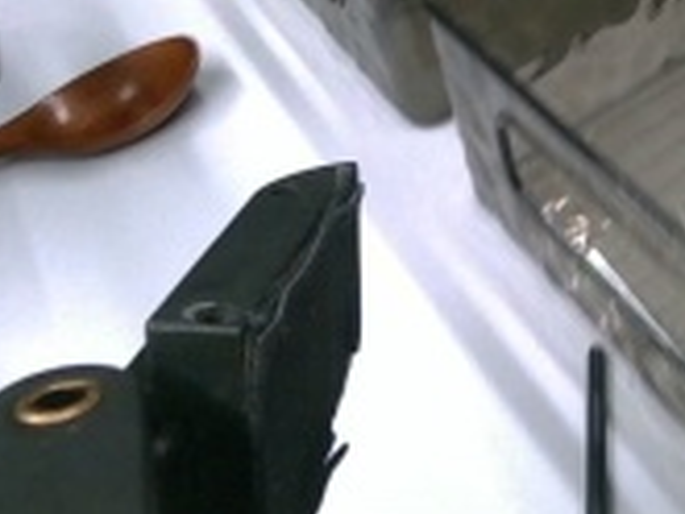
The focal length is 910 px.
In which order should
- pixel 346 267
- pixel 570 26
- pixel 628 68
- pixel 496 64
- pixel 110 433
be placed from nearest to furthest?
pixel 110 433
pixel 346 267
pixel 496 64
pixel 570 26
pixel 628 68

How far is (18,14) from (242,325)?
0.367m

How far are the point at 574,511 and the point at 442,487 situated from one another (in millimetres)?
32

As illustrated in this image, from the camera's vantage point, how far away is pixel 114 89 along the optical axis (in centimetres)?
32.5

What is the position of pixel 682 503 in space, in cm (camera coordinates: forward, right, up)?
(19.9, 7.7, -5.6)

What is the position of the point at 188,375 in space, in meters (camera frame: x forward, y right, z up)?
(0.072, -0.011, -0.009)

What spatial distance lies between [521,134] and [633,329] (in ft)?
0.177

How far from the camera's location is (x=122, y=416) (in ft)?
0.228

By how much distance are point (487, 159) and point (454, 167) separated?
4.4 centimetres

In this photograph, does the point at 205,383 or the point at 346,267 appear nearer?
the point at 205,383

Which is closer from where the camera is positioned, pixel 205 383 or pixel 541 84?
pixel 205 383

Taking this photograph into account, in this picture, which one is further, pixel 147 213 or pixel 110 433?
pixel 147 213

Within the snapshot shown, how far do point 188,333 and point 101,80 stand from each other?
0.275 m

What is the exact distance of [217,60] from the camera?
0.347 meters

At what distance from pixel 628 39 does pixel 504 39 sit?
0.050 meters

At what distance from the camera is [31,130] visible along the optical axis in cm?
32.7

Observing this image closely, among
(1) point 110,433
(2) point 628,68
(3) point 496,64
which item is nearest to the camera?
(1) point 110,433

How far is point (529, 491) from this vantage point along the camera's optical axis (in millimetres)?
213

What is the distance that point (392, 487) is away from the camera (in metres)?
0.225

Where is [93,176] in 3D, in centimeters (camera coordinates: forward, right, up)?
(32.5, -8.2, 2.8)

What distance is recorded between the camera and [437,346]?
24.4cm

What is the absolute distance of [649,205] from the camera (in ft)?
0.523

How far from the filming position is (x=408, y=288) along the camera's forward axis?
0.846ft
